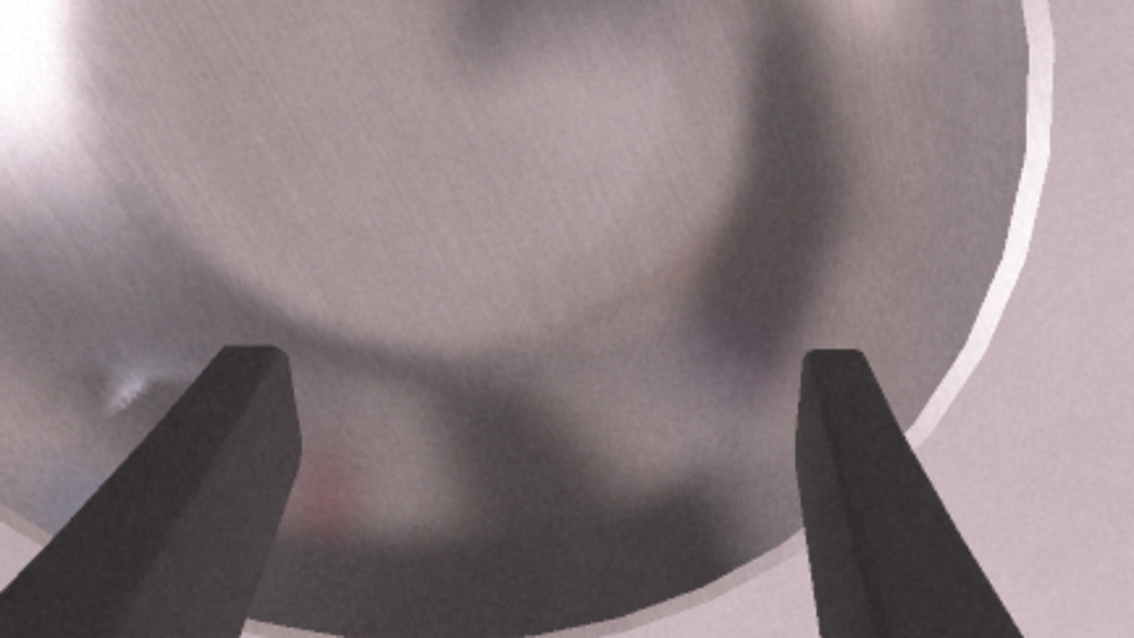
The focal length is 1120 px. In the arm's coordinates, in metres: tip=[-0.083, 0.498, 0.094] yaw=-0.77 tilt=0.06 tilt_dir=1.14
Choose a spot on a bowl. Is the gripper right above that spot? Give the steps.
Bowl: pixel (502, 116)
Spot straight below the gripper: (588, 167)
Error right in the picture ≈ -0.013 m
Error up in the picture ≈ 0.009 m
Picture right, in the arm's axes = (cos(yaw), sin(yaw)) = (cos(-0.77), sin(-0.77)) = (0.718, -0.696)
Picture up, in the arm's axes = (-sin(yaw), cos(yaw)) = (0.696, 0.718)
Move = error right · picture right + error up · picture up = -0.013 · (0.718, -0.696) + 0.009 · (0.696, 0.718) = (-0.003, 0.016) m
New position = tip + move = (-0.083, 0.498) + (-0.003, 0.016) = (-0.086, 0.514) m
Distance to move = √((-0.003)² + 0.016²) = 0.016 m
Lined up (within 0.02 m)? 0.016 < 0.02, so yes
